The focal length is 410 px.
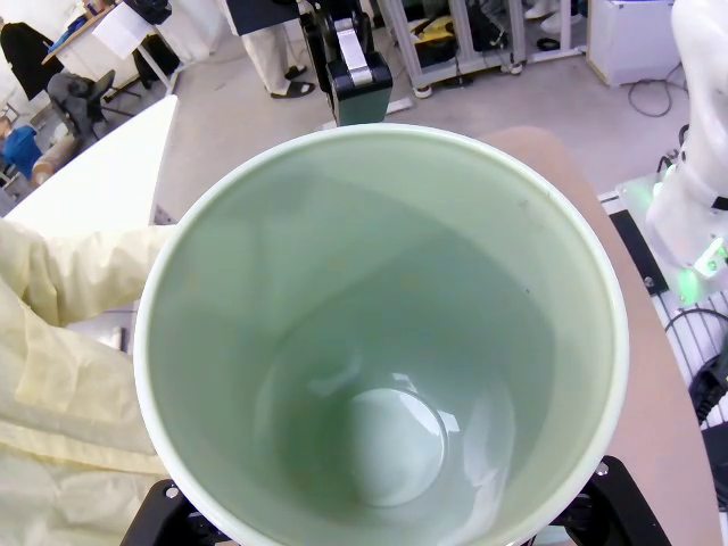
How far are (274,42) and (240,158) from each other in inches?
27.94

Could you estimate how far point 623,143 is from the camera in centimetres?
148.4

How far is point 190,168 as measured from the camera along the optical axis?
2242mm

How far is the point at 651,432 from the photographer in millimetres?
324

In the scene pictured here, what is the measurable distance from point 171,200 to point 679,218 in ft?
7.634

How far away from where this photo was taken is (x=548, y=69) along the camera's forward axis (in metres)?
1.800

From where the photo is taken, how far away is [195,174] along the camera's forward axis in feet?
7.223

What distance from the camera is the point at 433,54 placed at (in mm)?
1776

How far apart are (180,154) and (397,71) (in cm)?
141.7

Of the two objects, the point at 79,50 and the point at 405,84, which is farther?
the point at 79,50

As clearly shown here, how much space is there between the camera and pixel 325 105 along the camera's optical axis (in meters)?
2.139

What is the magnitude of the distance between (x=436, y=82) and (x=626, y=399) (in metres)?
1.987

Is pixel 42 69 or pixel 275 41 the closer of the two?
pixel 275 41

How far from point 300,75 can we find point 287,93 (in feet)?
0.578

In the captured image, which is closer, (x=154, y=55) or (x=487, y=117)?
(x=487, y=117)

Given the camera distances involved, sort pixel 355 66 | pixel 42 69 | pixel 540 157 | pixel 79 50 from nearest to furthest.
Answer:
pixel 355 66, pixel 540 157, pixel 79 50, pixel 42 69

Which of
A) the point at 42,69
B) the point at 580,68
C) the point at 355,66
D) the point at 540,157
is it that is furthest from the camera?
the point at 42,69

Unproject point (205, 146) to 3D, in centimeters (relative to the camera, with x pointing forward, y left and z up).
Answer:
(230.1, 95.6, 80.6)

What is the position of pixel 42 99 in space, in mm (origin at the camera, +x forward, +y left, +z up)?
(3740, 4064, 2276)

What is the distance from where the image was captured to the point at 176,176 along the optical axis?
224.8 centimetres

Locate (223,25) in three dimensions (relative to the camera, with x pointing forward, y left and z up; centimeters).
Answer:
(302.3, 122.7, 223.4)

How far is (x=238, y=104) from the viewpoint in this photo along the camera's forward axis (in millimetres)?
2414

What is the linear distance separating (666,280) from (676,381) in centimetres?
24.5
